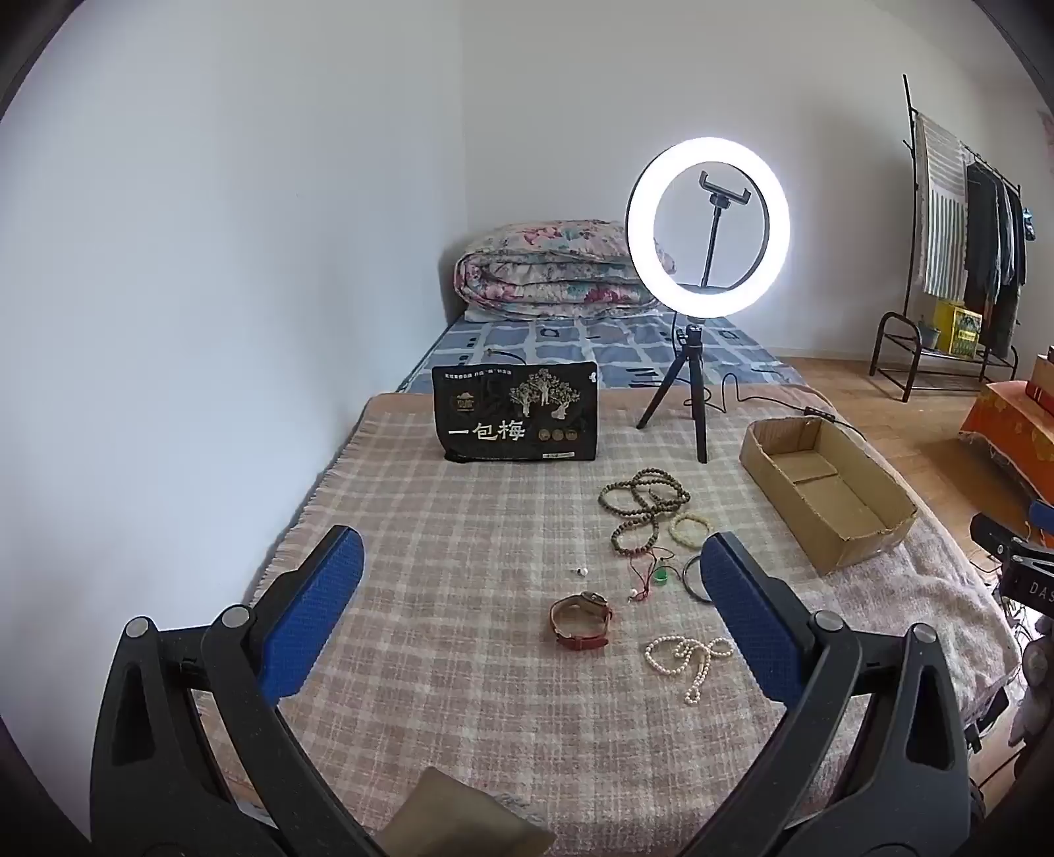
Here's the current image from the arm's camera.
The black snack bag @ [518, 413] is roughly 14.2 centimetres across.
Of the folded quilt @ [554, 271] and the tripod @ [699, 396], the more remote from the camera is the folded quilt.
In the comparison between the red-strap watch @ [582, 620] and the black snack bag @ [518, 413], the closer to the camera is the red-strap watch.
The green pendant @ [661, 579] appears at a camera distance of 38.9 centimetres.
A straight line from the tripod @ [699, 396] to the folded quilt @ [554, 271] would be 85.3 centimetres long.
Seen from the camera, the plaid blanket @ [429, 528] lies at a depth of 48.0 centimetres.
